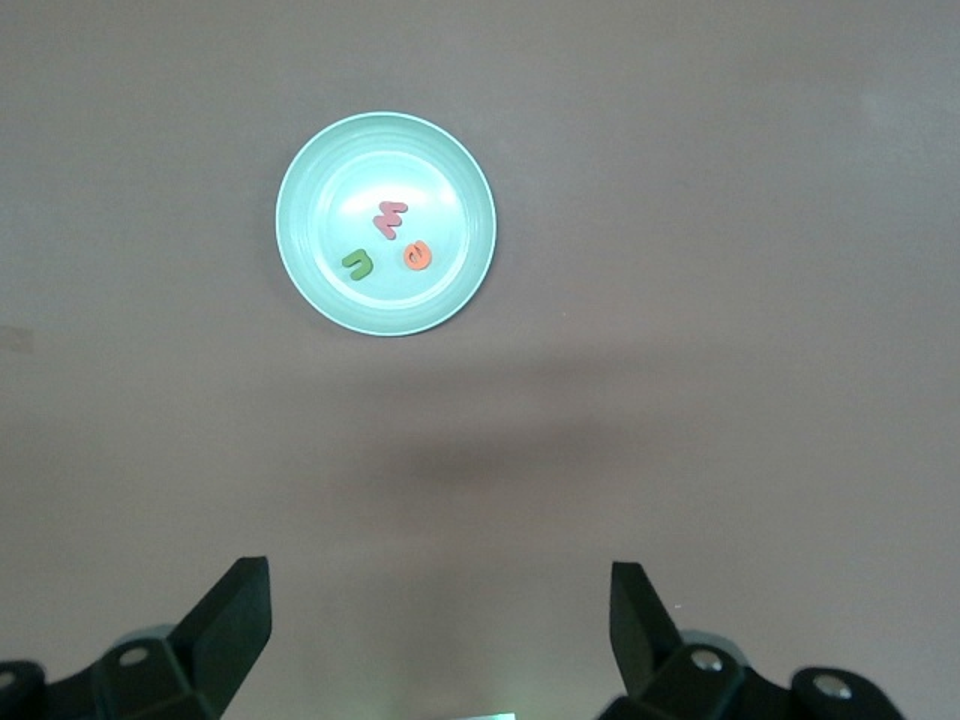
Could you estimate how far the blue plate located at <384, 203> is from the camera? Roughly is fine.
=> Its depth is about 0.54 m.
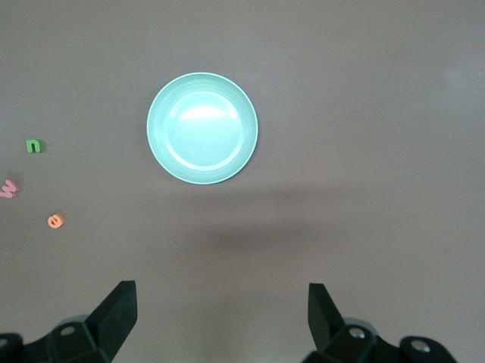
Could you estimate how far the blue plate located at <202, 121> is from the camera? Roughly is fine.
=> Its depth is about 0.55 m.
